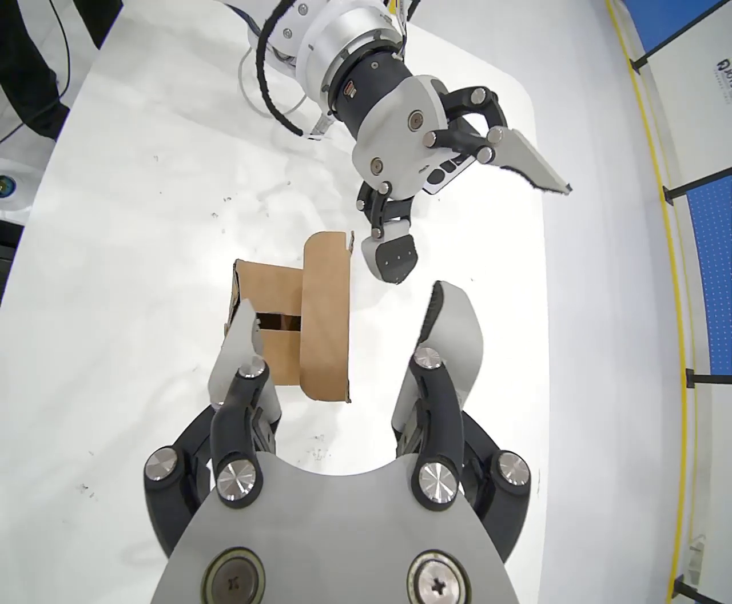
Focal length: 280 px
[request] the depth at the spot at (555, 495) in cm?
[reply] 123.2 centimetres
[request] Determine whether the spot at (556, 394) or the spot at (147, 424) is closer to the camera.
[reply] the spot at (147, 424)
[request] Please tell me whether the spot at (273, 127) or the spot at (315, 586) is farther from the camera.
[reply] the spot at (273, 127)
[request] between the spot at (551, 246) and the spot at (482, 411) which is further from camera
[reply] the spot at (551, 246)
